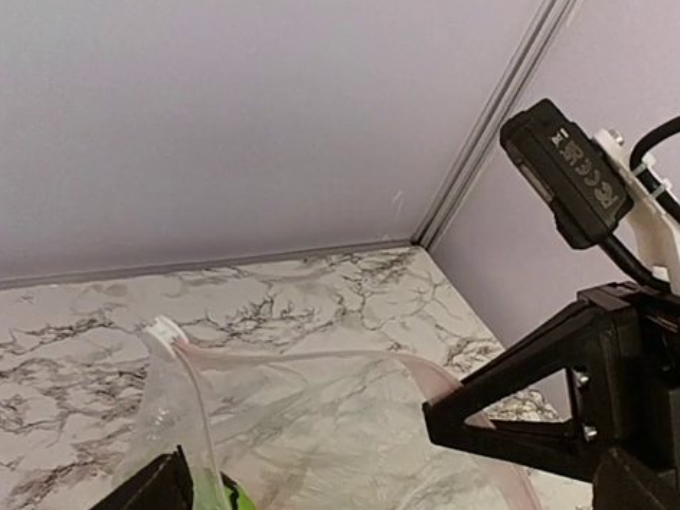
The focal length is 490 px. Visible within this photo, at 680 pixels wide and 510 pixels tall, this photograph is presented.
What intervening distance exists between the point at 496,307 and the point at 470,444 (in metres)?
0.624

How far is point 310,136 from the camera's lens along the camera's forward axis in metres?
0.595

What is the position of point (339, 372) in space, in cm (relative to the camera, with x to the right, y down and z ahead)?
(-0.2, 14.0, 57.3)

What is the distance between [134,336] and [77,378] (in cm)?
8.6

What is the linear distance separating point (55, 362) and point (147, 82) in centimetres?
30.0

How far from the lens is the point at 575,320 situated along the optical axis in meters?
0.157

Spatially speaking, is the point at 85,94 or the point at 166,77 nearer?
the point at 85,94

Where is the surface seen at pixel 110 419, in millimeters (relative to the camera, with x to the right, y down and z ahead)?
(-227, 162, 426)

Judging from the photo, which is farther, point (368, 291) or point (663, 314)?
point (368, 291)

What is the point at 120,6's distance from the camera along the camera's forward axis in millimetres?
374

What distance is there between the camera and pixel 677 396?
11.2 cm

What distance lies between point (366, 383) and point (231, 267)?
9.27 inches

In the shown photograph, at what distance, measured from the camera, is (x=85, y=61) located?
0.392 m

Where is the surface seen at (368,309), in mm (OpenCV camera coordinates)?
(39, 76, 681)

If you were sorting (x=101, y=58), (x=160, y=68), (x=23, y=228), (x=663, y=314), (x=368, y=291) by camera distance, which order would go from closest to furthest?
(x=663, y=314) → (x=101, y=58) → (x=160, y=68) → (x=23, y=228) → (x=368, y=291)

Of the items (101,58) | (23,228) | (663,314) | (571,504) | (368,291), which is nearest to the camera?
(663,314)

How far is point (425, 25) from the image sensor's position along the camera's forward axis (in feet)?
1.813

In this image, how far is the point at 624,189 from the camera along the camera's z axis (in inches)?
5.69

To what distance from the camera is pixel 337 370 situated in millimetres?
574

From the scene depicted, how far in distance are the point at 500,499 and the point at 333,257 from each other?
0.417 meters

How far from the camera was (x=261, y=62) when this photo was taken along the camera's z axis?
0.490 m

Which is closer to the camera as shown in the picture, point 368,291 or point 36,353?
point 36,353

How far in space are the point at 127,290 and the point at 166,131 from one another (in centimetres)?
19.6
